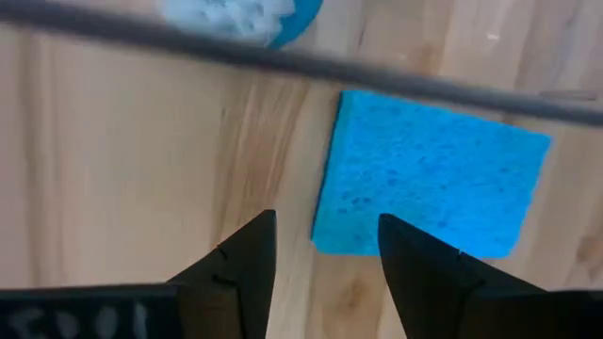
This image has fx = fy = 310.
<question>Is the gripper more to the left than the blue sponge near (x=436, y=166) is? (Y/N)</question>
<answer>Y</answer>
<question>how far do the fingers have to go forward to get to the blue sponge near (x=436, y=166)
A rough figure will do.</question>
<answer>0.03 m more.</answer>
